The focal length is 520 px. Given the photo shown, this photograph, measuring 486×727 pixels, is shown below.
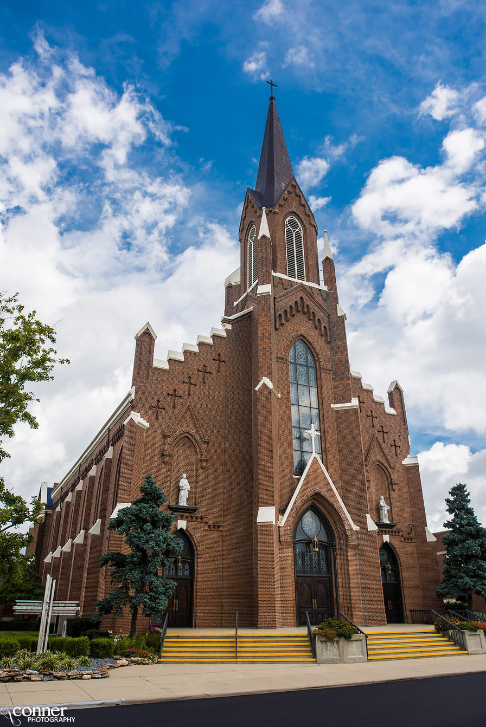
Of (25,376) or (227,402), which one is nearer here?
(25,376)

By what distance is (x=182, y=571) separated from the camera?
21.3 meters

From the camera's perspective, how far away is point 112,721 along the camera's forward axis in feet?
25.4

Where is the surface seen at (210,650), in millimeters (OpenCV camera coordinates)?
(-970, 8633, 15711)

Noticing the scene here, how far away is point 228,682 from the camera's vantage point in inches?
447

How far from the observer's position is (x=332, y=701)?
959 cm

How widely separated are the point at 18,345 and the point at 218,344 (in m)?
10.6

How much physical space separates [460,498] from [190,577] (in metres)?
12.9

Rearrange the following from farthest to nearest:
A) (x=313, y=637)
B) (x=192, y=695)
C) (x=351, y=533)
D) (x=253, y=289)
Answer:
(x=253, y=289) → (x=351, y=533) → (x=313, y=637) → (x=192, y=695)

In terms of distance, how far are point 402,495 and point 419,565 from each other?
11.3 feet

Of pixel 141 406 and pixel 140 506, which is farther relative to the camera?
pixel 141 406

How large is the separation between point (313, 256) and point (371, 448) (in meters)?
11.2

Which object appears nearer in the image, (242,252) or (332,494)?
(332,494)

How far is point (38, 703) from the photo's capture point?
28.3 ft

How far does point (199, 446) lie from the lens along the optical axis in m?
23.1

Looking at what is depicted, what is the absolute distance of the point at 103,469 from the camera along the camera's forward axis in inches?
1038

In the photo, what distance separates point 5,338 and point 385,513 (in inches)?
750

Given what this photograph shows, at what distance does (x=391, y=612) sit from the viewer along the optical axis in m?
24.6

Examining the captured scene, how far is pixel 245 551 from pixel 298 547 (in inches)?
91.8

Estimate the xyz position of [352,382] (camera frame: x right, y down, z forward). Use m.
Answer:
(5.94, 1.01, 28.27)

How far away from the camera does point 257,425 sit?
880 inches

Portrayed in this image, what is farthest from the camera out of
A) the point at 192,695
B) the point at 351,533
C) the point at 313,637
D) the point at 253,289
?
the point at 253,289

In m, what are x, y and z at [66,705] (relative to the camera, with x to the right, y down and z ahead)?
(-2.92, 5.65, 8.63)
